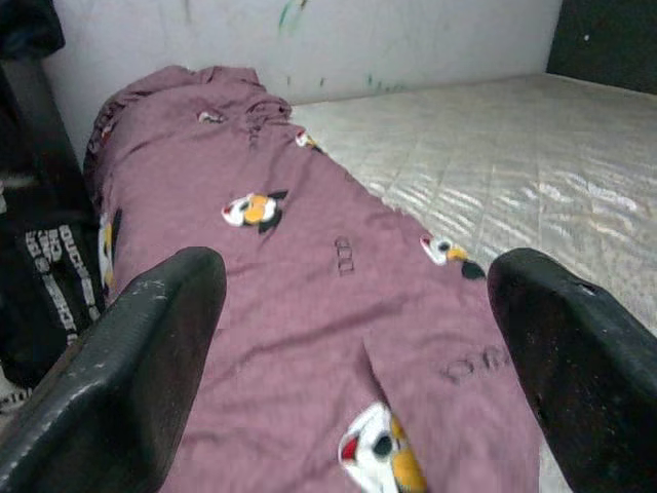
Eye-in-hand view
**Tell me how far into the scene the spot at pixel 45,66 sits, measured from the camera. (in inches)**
40.5 in from the camera.

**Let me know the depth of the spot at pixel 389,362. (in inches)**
About 15.9 in.

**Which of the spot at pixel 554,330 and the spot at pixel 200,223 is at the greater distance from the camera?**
The spot at pixel 200,223.

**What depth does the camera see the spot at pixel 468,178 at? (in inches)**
Somewhere near 33.3 in.

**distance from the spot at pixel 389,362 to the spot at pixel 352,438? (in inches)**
approx 3.3 in

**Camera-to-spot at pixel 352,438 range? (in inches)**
I'd say 13.7 in.

